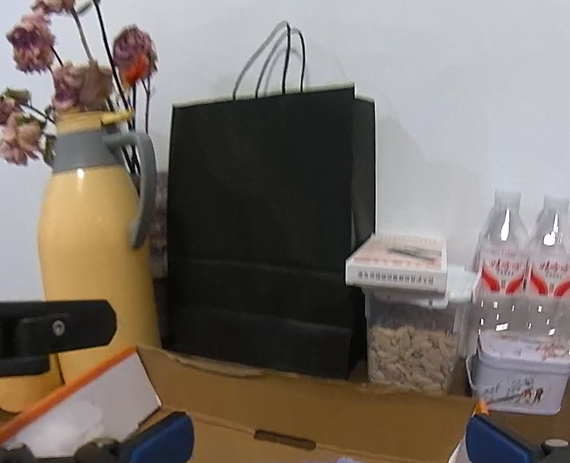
Q1. closer to camera: the small white printed box @ (403, 260) or the open brown cardboard box @ (330, 418)?
A1. the open brown cardboard box

Q2. Which one's nearer, the spot at pixel (91, 86) or the small printed tin @ (521, 378)?
A2. the small printed tin @ (521, 378)

Q3. How much more depth does the spot at pixel (232, 314) have than the spot at pixel (113, 206), in cm?
A3. 7.9 cm

Q4. Find the distance between the spot at pixel (188, 148) and the camera. (in cm)
A4. 51.6 cm

Q5. What depth does the camera see the spot at pixel (202, 176) at, in cm?
A5. 51.1 cm

Q6. Give me the direct distance from the open brown cardboard box @ (330, 418) to the spot at pixel (188, 148). (in cm)
A6. 36.3 cm

